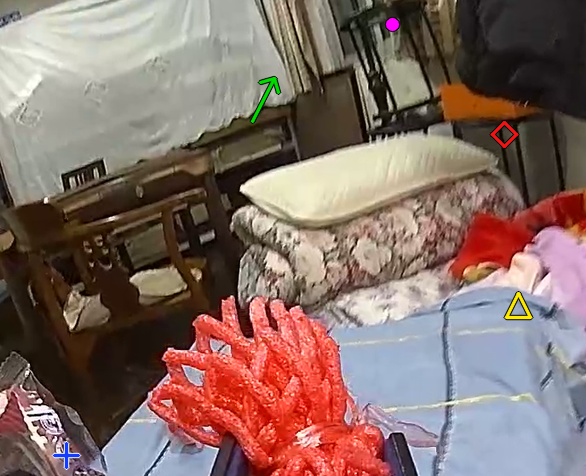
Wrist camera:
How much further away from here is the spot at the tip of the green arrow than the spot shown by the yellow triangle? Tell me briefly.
The spot at the tip of the green arrow is farther by 293.5 cm.
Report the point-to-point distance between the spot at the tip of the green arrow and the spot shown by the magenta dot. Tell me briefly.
The distance is about 147.4 cm.
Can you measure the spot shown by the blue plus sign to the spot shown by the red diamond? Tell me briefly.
Approximately 196.3 cm.
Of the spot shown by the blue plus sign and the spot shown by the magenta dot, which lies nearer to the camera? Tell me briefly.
The spot shown by the blue plus sign, by the look of it.
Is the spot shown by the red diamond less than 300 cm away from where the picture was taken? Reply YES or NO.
YES.
